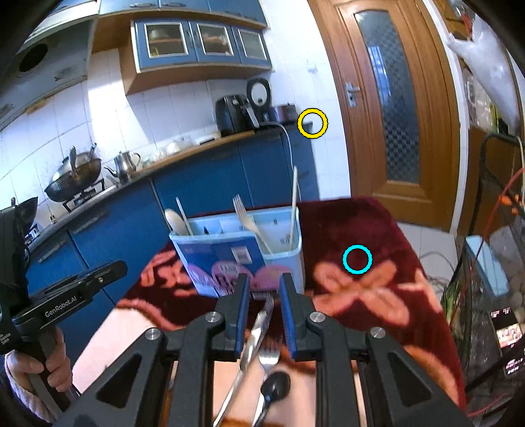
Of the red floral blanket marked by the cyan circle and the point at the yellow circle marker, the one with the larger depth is the point at the yellow circle marker.
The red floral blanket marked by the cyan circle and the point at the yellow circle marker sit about 55.1 inches from each other.
